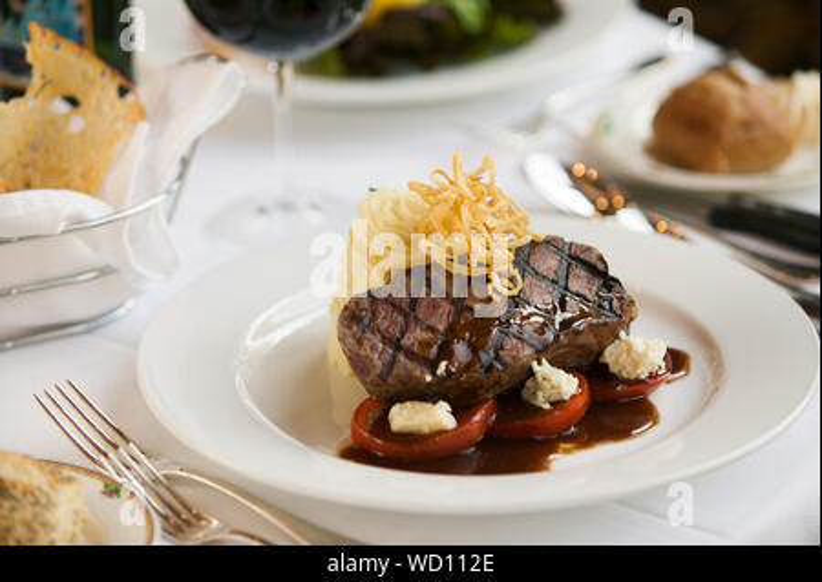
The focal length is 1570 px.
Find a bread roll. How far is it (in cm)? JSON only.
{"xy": [724, 124], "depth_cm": 88.3}
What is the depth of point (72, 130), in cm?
73.9
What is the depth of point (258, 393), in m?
0.661
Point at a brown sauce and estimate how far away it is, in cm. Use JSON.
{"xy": [537, 451], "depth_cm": 61.0}
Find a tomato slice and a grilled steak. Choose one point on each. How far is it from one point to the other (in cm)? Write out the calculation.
Tomato slice: pixel (419, 446), depth ≈ 59.6 cm
Grilled steak: pixel (477, 343), depth ≈ 62.3 cm
Difference in the image plane ≈ 4.5 cm
Depth difference = 62.3 − 59.6 = 2.7 cm
Distance = √(difference in the image plane² + depth difference²) = √(4.5² + 2.7²) = 5.2 cm
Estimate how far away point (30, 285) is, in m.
0.682
